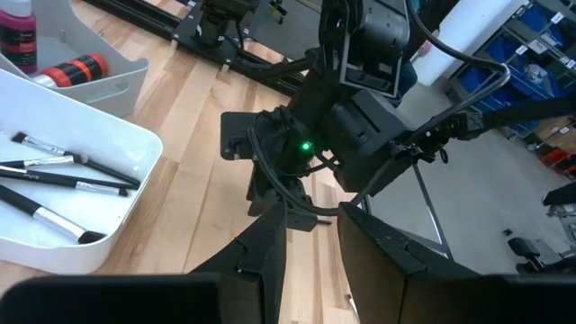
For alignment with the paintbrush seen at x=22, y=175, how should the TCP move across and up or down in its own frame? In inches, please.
Left: 10.7 inches, down: 2.0 inches.

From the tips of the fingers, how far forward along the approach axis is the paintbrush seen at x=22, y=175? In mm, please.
165 millimetres.

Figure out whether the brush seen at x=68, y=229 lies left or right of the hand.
Left.

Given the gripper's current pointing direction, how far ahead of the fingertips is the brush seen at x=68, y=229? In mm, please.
139 millimetres.

